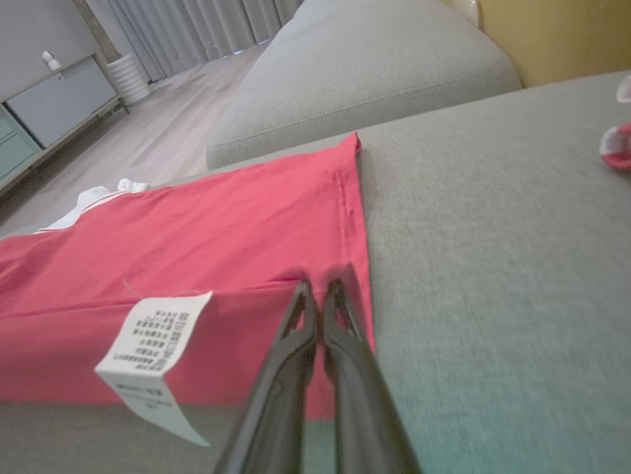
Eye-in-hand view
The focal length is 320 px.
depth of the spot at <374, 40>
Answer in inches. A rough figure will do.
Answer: 26 inches.
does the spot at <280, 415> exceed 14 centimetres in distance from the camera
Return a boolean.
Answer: False
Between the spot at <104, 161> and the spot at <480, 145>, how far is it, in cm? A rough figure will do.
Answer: 231 centimetres.
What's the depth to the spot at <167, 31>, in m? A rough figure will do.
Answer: 3.45 metres.
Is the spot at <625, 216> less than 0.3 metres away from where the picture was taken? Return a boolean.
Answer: True
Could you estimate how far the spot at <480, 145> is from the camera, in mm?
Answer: 259 millimetres.
